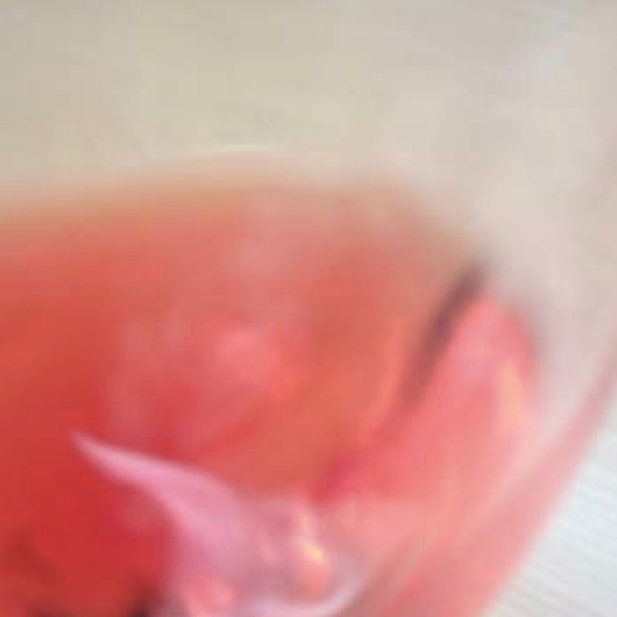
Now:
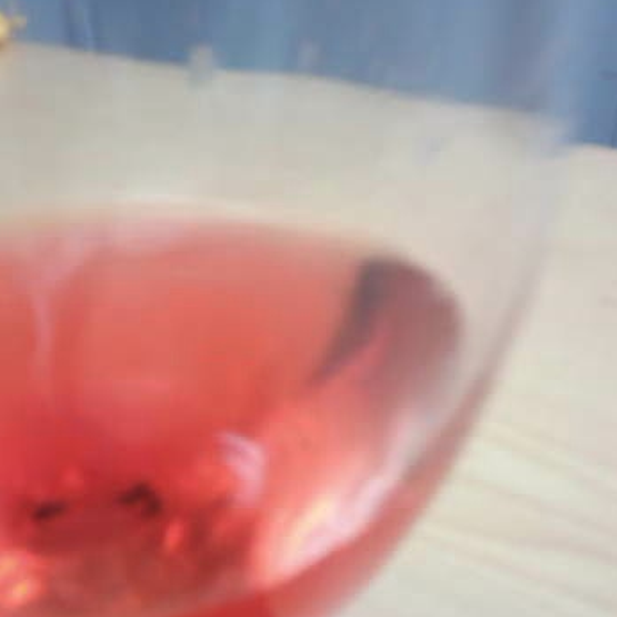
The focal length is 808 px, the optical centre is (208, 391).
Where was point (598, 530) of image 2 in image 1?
out of view
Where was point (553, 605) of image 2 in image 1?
out of view
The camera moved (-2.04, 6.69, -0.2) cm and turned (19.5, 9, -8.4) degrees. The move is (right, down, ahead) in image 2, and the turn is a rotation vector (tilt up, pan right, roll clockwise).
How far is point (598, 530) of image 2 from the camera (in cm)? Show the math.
Match in image 1: out of view, so can't triangulate
Estimated depth: about 25.5 cm
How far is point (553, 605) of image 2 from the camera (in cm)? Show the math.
Match in image 1: out of view, so can't triangulate
Estimated depth: about 23.0 cm
